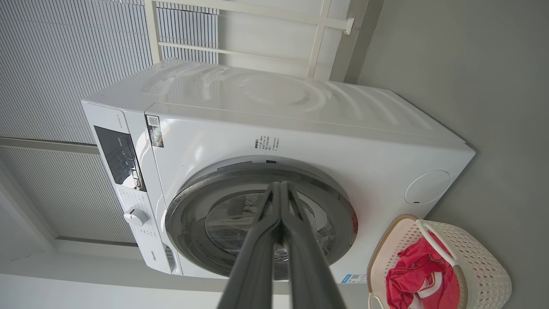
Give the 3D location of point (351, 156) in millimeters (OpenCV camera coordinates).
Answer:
(167, -30, 457)

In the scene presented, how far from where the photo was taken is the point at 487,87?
46.2 centimetres

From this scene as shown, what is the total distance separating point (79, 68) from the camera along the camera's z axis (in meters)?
1.245

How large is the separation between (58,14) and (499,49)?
6.247 feet

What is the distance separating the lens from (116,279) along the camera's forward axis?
1731mm

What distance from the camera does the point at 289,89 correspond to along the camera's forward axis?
63.1cm

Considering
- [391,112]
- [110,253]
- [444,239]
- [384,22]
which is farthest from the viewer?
[110,253]

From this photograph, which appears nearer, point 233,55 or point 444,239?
point 444,239

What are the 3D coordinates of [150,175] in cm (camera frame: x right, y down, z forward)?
(-28.5, 1.2, 48.7)

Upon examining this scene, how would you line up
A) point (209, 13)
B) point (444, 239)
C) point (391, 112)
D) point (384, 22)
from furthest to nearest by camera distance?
1. point (209, 13)
2. point (384, 22)
3. point (391, 112)
4. point (444, 239)

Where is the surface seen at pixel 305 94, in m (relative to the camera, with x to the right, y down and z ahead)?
(0.092, -0.218, 0.609)

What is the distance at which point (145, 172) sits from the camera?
0.483 meters

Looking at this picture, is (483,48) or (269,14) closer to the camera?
(483,48)

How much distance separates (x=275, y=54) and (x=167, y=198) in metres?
1.086

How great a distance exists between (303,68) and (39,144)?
1963mm

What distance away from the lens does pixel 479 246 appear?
1.307ft

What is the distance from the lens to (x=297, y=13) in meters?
1.095

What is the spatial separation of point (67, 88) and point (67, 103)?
0.113 metres

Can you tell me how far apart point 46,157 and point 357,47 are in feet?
7.408

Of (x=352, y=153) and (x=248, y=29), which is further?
(x=248, y=29)

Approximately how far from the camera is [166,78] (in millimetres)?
576

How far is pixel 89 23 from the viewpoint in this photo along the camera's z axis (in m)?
1.118

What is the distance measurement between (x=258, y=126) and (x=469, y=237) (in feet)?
1.595
